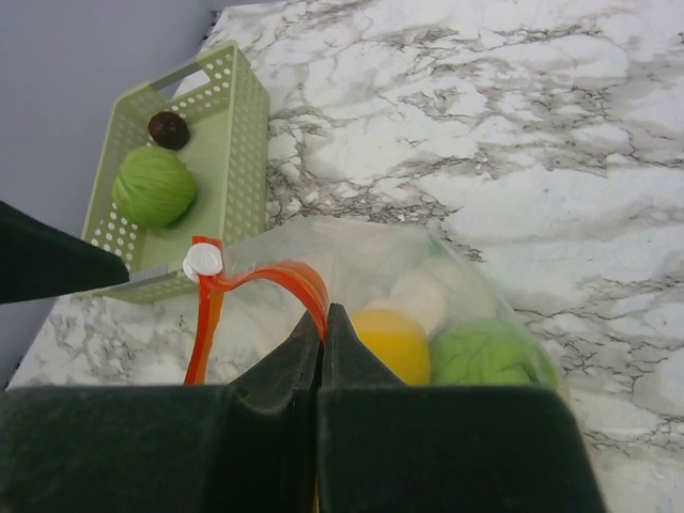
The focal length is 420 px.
Of point [370, 179] and point [345, 19], the lower depth value goes to point [370, 179].
In this image, the depth of point [295, 26] is roughly 60.4 cm.
In terms of distance to the camera, between point [545, 95] and point [291, 168] the larger belongs to point [291, 168].
The straight-line distance between point [415, 104] and point [295, 26] is 26.7 cm.
As far as I can tell, point [415, 104] is 45.8 cm from the camera.
